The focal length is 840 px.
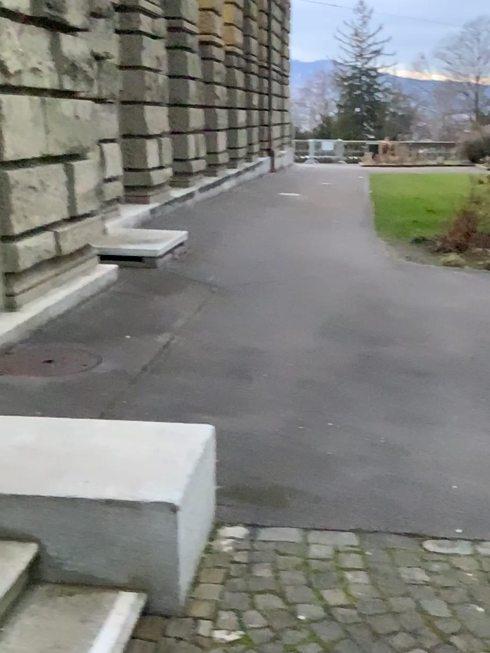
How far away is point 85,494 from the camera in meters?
2.61

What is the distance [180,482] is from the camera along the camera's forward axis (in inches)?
107

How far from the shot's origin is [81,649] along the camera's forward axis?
2324 mm

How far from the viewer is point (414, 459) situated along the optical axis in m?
3.96

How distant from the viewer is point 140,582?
2630 mm

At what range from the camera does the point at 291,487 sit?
3.62 metres

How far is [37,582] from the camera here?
2.66 meters

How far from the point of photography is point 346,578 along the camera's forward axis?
290cm

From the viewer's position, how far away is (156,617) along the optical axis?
2622 mm
